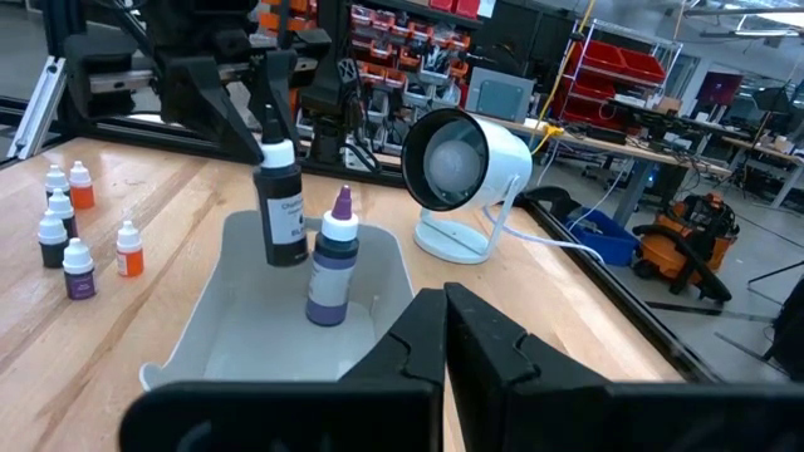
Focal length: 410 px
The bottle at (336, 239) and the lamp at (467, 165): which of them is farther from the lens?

The lamp, it's more distant.

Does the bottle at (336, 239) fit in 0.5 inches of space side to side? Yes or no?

No

